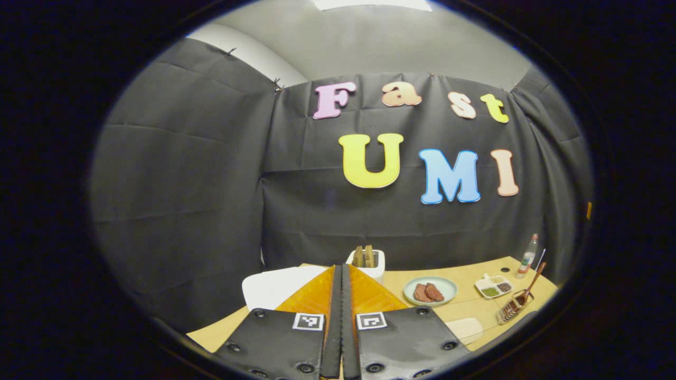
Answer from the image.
**Give me the direct distance from the point at (x=394, y=153) to the point at (x=286, y=159). Measure in millimetres.**
Measured point to point, the point at (x=394, y=153) and the point at (x=286, y=159) are 654 millimetres apart.

**Please report the distance between the lens and the point at (x=286, y=159). Measure in millimetres.**
The distance between the lens and the point at (x=286, y=159) is 1016 millimetres.

**Report the depth value at the point at (x=249, y=150). Measure in millimetres.**
From the viewpoint of this photo, the point at (x=249, y=150) is 941 millimetres away.

**Tell me the distance from the camera to the point at (x=430, y=115). Measure in millimetres.**
Relative to the camera, the point at (x=430, y=115) sits at a depth of 779 millimetres.

